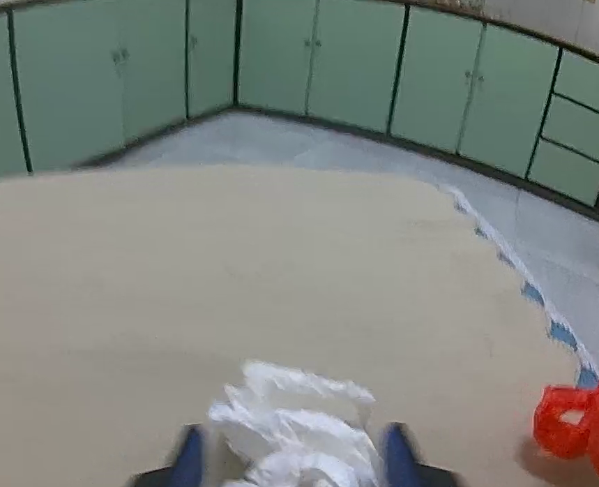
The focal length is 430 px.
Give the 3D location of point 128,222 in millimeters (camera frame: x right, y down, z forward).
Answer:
(-119, -18, 285)

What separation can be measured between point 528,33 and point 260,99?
1.447m

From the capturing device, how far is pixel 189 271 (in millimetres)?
242

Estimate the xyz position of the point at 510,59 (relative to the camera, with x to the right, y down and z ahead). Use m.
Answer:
(0.923, -0.861, 1.624)

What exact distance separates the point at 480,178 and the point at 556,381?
1872 mm

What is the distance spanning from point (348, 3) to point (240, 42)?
0.653 m

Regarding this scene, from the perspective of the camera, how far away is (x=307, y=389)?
14.0 centimetres

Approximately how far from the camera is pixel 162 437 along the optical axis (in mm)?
149

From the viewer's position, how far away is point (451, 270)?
26.5 cm

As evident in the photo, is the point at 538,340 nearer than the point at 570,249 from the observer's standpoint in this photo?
Yes

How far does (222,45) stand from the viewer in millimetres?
2112

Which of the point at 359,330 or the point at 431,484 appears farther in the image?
the point at 359,330

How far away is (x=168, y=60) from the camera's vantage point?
180.5 cm

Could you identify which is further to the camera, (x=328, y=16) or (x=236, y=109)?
(x=236, y=109)

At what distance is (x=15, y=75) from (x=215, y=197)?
1355mm

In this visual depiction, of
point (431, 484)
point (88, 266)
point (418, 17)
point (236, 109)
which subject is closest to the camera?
point (431, 484)

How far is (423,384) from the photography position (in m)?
0.184

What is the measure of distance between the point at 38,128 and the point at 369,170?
1.318m

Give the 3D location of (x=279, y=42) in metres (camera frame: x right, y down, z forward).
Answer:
(-0.099, -1.086, 2.112)

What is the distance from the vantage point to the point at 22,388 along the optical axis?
6.23 inches

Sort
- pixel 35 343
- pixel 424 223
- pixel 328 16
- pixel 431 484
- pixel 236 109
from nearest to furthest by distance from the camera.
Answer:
pixel 431 484 → pixel 35 343 → pixel 424 223 → pixel 328 16 → pixel 236 109

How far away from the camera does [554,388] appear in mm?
150
